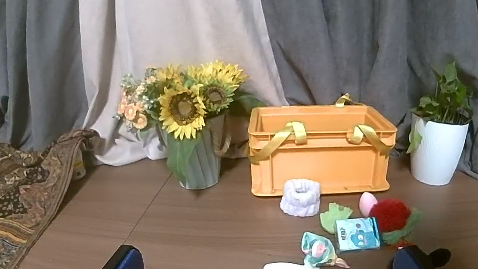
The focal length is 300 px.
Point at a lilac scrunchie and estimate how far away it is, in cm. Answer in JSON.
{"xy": [300, 198], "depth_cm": 52.5}
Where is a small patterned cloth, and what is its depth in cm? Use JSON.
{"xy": [318, 250], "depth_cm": 41.3}
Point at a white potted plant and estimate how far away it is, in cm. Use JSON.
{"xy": [440, 141], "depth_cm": 57.1}
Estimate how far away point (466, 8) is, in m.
0.516
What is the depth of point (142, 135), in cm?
79.4
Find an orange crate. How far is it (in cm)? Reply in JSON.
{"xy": [321, 165], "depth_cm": 58.7}
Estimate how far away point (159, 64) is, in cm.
65.3
